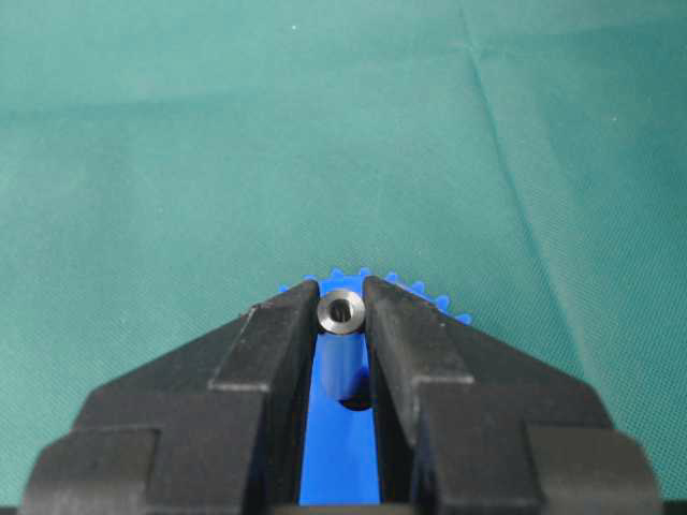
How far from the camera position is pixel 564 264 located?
259 mm

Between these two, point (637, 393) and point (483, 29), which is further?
point (483, 29)

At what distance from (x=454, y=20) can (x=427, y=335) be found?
0.774 feet

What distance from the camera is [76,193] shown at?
0.276m

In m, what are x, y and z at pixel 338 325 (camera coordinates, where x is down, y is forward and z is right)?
(0.013, 0.156, 0.000)

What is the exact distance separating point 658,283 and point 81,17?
269mm

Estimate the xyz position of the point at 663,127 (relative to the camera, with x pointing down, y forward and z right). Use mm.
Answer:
(-57, 284, 132)

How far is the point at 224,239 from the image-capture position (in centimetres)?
26.6

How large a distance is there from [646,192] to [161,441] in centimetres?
24.4

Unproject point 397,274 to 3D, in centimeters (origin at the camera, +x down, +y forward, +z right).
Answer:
(0.3, 25.9, 2.2)

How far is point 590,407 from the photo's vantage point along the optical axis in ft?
0.274

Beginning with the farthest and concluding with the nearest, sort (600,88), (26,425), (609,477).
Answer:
(600,88) → (26,425) → (609,477)

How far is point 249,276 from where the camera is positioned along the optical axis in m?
0.260

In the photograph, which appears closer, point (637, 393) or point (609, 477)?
point (609, 477)

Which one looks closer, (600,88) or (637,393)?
(637,393)

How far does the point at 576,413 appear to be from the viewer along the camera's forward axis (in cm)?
8.2

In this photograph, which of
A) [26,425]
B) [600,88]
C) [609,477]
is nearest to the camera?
[609,477]

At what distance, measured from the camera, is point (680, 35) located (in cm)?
30.3

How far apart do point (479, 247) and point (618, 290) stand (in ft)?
0.172

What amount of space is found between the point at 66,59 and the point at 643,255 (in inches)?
9.94

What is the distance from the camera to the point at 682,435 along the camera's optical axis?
0.760 feet

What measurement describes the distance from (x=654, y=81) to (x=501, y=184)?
3.34 inches

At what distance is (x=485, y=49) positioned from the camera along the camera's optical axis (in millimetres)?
302
